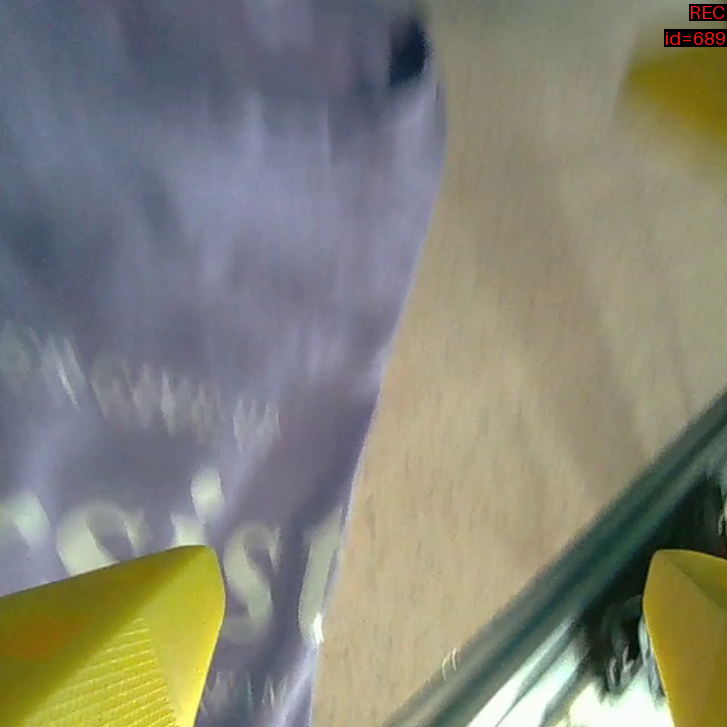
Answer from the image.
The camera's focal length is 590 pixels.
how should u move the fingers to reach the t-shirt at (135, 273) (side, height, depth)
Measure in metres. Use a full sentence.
For the jaws to reach the t-shirt at (135, 273), they need to travel 0.095 m to the left, 0.014 m up and 0.109 m forward.
